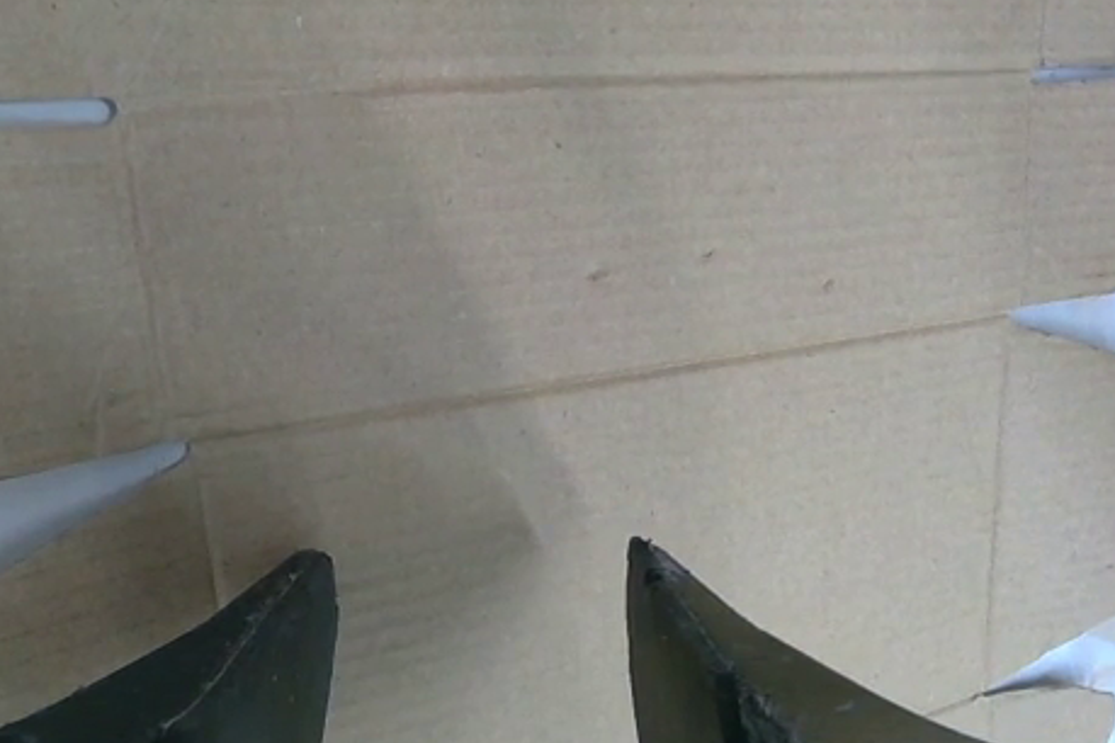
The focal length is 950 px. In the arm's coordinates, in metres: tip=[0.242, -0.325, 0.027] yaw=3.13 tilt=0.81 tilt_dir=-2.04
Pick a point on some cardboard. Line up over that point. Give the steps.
Cardboard: pixel (535, 217)
Where the gripper would land: (445, 551)
Error right in the image ≈ 0.015 m
Error up in the image ≈ 0.055 m
Image right, in the arm's axes = (cos(yaw), sin(yaw)) = (cos(3.13), sin(3.13)) = (-1.000, 0.012)
Image up, in the arm's axes = (-sin(yaw), cos(yaw)) = (-0.012, -1.000)
Move = error right × image right + error up × image up = 0.015 × (-1.000, 0.012) + 0.055 × (-0.012, -1.000) = (-0.016, -0.055) m
Goal = tip + move = (0.242, -0.325) + (-0.016, -0.055) = (0.226, -0.380) m
Distance to move = √((-0.016)² + (-0.055)²) = 0.057 m
Already lined up (within 0.02 m)? 0.057 ≥ 0.02, so no
